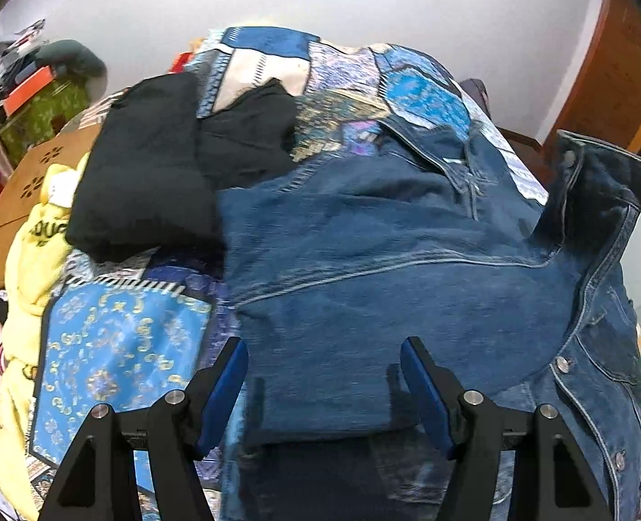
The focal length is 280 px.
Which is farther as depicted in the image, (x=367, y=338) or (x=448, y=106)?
(x=448, y=106)

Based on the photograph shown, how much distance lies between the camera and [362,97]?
372 millimetres

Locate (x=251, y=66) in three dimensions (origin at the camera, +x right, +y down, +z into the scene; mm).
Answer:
(-136, -381, 436)

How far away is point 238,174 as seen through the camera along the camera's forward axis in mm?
256

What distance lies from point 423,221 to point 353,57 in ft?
1.82

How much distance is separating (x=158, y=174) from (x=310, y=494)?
26.6cm

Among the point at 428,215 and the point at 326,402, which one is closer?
the point at 326,402

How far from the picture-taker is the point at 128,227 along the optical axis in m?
0.20

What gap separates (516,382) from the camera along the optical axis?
0.13 m

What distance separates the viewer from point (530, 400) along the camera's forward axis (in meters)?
0.12

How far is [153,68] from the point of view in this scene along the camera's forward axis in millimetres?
988

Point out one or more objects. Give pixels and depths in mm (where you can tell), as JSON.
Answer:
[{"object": "wooden door", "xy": [609, 93]}, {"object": "patchwork quilt", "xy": [116, 341], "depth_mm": 186}, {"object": "blue denim jacket", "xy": [368, 259], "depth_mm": 196}, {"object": "yellow garment", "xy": [30, 259]}]

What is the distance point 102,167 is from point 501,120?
2.13 metres

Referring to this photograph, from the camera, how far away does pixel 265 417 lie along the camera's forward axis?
0.14 meters

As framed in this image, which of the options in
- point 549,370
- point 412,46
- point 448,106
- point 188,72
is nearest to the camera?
point 549,370

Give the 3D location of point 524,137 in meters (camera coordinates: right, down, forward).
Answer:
(1.551, -0.966, 1.547)

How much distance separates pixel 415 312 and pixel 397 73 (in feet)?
1.74

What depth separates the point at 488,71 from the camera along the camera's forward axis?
3.796 feet
